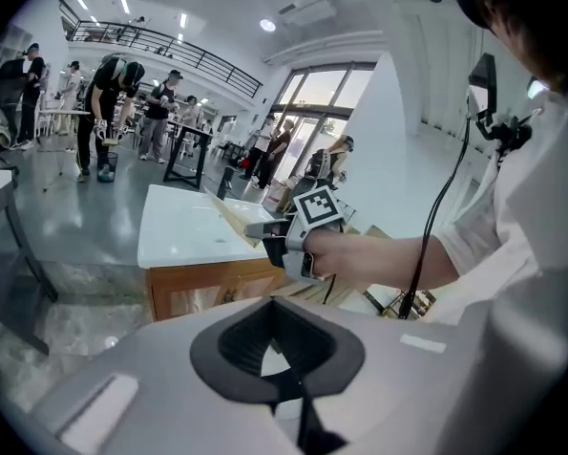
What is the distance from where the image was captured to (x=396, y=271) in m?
0.181

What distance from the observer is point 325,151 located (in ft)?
5.597

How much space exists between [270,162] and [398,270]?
10.611 feet

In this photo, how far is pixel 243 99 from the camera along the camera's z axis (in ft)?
13.163

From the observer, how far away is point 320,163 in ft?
5.728

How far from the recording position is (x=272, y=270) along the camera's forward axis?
0.593 meters

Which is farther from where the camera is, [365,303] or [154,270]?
[365,303]

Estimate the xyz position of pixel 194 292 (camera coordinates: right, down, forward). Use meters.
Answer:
(-0.282, 0.210, 0.386)

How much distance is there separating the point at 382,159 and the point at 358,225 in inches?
45.02

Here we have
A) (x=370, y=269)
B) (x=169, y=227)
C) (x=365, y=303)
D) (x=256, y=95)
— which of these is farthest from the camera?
(x=256, y=95)

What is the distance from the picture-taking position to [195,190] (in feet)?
5.212

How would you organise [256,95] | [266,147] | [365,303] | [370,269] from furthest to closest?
[256,95]
[266,147]
[365,303]
[370,269]

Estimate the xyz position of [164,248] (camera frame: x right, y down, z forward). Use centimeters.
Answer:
(-28.7, 5.0, 28.3)

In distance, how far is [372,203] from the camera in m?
2.074

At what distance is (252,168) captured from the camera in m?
3.475

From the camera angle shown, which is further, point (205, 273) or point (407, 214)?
point (407, 214)

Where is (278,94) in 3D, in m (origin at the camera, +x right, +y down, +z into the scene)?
(-0.132, -4.696, 4.002)

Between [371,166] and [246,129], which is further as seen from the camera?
[246,129]

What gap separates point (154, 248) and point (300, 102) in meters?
4.942

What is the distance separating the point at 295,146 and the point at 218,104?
3.751m

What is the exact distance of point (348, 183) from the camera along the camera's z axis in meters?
2.310

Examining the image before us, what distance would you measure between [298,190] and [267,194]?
0.639 m

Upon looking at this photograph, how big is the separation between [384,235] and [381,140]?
1546 millimetres
